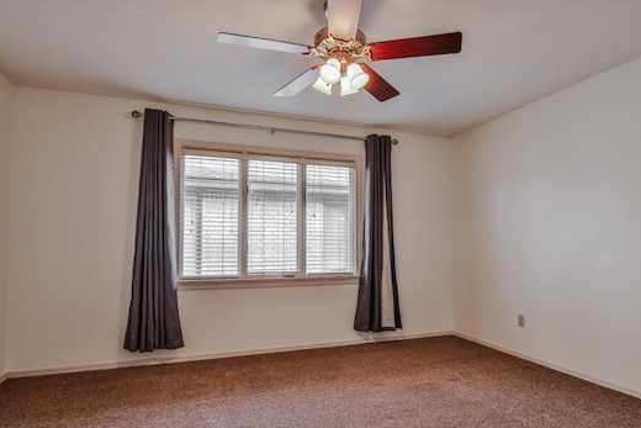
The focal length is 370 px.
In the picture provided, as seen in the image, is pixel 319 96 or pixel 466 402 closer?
pixel 466 402

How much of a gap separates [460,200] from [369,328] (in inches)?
75.8

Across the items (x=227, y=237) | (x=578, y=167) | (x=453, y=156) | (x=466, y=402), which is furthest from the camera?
(x=453, y=156)

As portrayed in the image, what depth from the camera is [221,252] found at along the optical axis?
3772 mm

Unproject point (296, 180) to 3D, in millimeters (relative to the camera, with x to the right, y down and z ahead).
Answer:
(-249, -355, 4057)

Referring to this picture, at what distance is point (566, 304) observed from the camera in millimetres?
3061

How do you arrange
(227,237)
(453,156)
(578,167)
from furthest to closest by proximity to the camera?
(453,156) → (227,237) → (578,167)

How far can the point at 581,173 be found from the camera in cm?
300

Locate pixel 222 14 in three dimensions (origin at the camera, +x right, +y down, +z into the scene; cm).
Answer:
(-58, -119, 231)

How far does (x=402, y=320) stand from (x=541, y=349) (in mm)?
1492

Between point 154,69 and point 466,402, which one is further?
point 154,69

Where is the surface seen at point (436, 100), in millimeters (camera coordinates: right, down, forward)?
(1105, -1063, 3462)

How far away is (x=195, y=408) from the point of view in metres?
2.55

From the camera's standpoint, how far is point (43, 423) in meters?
2.38

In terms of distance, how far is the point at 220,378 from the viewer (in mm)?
3127

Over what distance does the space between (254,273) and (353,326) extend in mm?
1254

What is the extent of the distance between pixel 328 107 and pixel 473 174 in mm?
1904

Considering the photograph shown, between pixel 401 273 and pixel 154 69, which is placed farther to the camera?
pixel 401 273

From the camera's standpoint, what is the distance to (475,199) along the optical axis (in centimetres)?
424

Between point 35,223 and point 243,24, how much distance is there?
2.56 meters

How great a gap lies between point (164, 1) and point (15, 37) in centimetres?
121

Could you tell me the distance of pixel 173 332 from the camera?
135 inches

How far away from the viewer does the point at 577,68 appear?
9.16 ft
